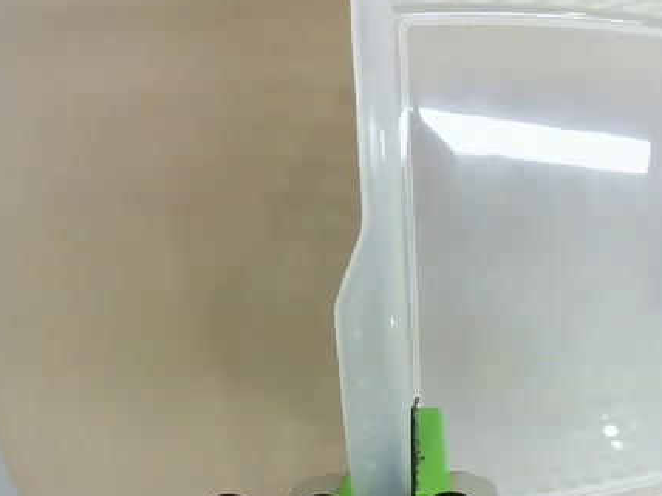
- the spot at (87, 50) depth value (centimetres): 16.9
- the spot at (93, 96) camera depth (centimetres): 17.4
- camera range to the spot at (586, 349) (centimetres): 19.7
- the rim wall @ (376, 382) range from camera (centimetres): 10.9
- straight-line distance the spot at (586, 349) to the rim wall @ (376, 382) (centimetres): 12.6
